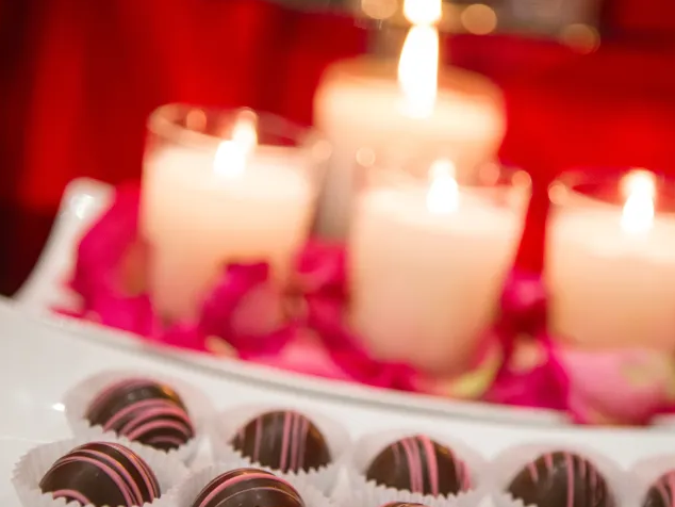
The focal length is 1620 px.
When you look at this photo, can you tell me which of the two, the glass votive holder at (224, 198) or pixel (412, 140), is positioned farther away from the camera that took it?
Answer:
pixel (412, 140)
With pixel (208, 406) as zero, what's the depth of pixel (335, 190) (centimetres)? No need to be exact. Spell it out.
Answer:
eighteen centimetres
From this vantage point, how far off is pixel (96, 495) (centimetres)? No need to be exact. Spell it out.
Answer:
forty centimetres
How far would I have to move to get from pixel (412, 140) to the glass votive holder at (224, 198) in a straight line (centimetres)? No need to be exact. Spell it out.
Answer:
eleven centimetres
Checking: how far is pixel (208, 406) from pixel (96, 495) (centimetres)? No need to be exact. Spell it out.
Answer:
seven centimetres
